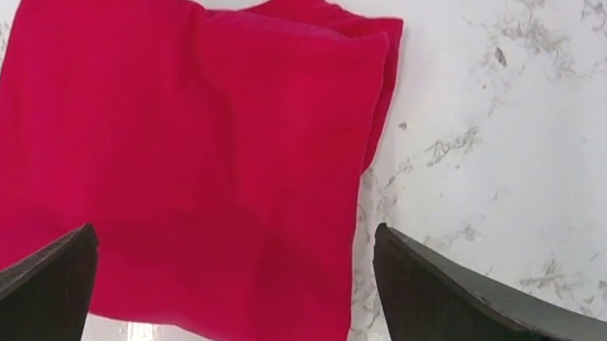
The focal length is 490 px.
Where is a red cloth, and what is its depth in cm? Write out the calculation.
Pixel: (171, 123)
Opposite edges: (133, 320), (198, 5)
Size in pixels = √((198 - 133)² + (320 - 5)²) = 322 px
Actual size ≈ 19.9 cm
Distance from the camera = focal length · actual size / size in pixels = 490 · 19.9 / 322 = 30.3 cm
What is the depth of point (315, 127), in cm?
29.1
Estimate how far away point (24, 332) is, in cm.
10.0
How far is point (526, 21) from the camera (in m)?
0.324
